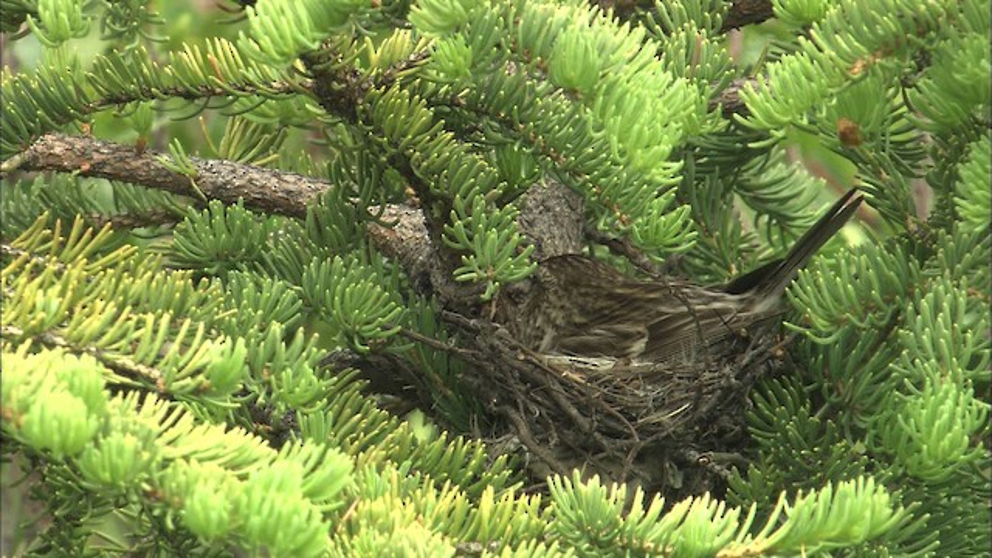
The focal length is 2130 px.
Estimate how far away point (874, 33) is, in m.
0.576
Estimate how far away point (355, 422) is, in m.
0.639
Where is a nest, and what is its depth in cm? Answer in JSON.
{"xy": [623, 409], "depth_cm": 79.8}
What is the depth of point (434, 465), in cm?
64.1
